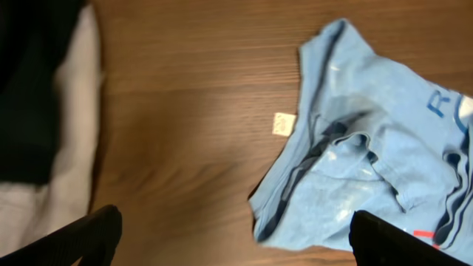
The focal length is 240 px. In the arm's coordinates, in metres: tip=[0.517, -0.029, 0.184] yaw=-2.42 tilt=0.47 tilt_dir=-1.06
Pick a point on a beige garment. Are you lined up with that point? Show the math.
Beige garment: at (38, 209)
Where the gripper would land: (219, 163)
Offset right in the picture ≈ -0.146 m
Offset up in the picture ≈ -0.028 m
Picture right, in the arm's axes = (cos(yaw), sin(yaw)) = (cos(-2.42), sin(-2.42)) = (-0.751, -0.661)
Picture up, in the arm's axes = (-sin(yaw), cos(yaw)) = (0.661, -0.751)
Move = offset right × picture right + offset up × picture up = -0.146 × (-0.751, -0.661) + (-0.028) × (0.661, -0.751) = (0.091, 0.118) m
New position = tip + move = (0.517, -0.029) + (0.091, 0.118) = (0.608, 0.089) m
Distance to move = √(0.091² + 0.118²) = 0.149 m
Lined up (within 0.02 m)? 0.149 ≥ 0.02, so no
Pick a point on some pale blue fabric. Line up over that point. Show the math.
Pale blue fabric: at (375, 158)
Where the gripper would land: (219, 163)
Offset right in the picture ≈ 0.172 m
Offset up in the picture ≈ 0.009 m
Picture right, in the arm's axes = (cos(yaw), sin(yaw)) = (cos(-2.42), sin(-2.42)) = (-0.751, -0.661)
Picture up, in the arm's axes = (-sin(yaw), cos(yaw)) = (0.661, -0.751)
Move = offset right × picture right + offset up × picture up = 0.172 × (-0.751, -0.661) + 0.009 × (0.661, -0.751) = (-0.123, -0.120) m
New position = tip + move = (0.517, -0.029) + (-0.123, -0.120) = (0.394, -0.149) m
Distance to move = √((-0.123)² + (-0.120)²) = 0.172 m
Already lined up (within 0.02 m)? 0.172 ≥ 0.02, so no
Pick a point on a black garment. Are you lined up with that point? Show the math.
Black garment: at (38, 21)
Where the gripper would land: (219, 163)
Offset right in the picture ≈ -0.144 m
Offset up in the picture ≈ 0.119 m
Picture right, in the arm's axes = (cos(yaw), sin(yaw)) = (cos(-2.42), sin(-2.42)) = (-0.751, -0.661)
Picture up, in the arm's axes = (-sin(yaw), cos(yaw)) = (0.661, -0.751)
Move = offset right × picture right + offset up × picture up = -0.144 × (-0.751, -0.661) + 0.119 × (0.661, -0.751) = (0.187, 0.006) m
New position = tip + move = (0.517, -0.029) + (0.187, 0.006) = (0.704, -0.023) m
Distance to move = √(0.187² + 0.006²) = 0.187 m
Lined up (within 0.02 m)? 0.187 ≥ 0.02, so no
